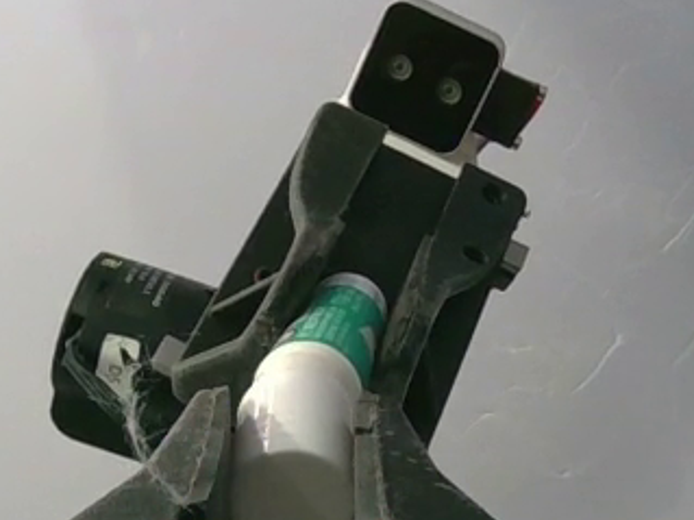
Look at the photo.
Distance (the spot at pixel (x=414, y=14), the spot at pixel (x=131, y=281)) (cm): 14
the spot at pixel (x=22, y=336) distance from lens (cm): 75
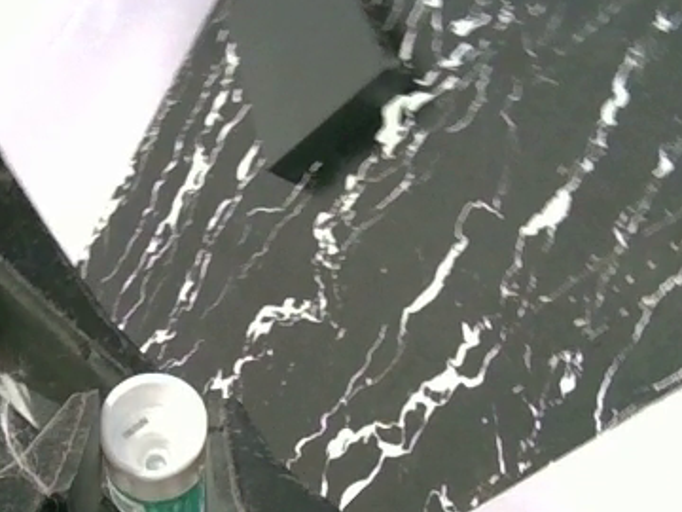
Distance (the spot at pixel (x=97, y=406), the spot at pixel (x=537, y=281)) (cm): 31
the spot at pixel (x=510, y=232) distance from lens (cm): 43
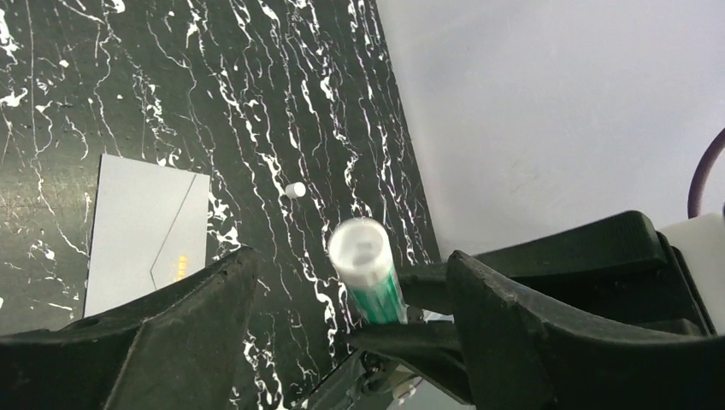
Distance (the spot at pixel (x=298, y=259), the spot at pixel (x=403, y=43)) (cm): 55
the spot at pixel (x=298, y=259) distance from lens (cm): 52
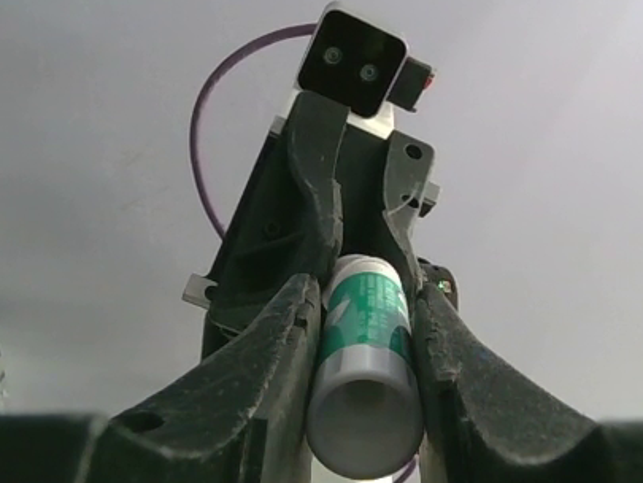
Distance (the spot at pixel (x=0, y=309), the spot at pixel (x=130, y=145)) (cm): 26
the spot at pixel (x=234, y=16) distance from lens (cm): 74
